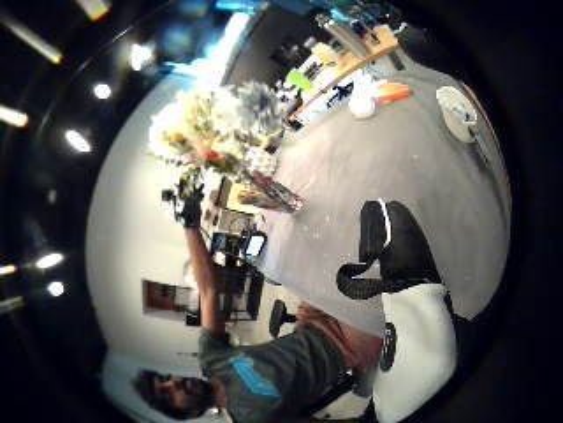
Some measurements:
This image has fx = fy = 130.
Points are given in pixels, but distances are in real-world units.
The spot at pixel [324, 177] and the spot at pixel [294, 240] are 27 centimeters apart.
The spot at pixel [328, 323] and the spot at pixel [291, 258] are 32 centimeters apart.
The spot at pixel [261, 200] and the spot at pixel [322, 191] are 22 centimeters apart.
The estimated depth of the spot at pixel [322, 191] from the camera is 45 centimeters.
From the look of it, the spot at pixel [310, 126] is 60 centimeters from the camera.
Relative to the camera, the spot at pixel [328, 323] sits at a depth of 45 centimeters.
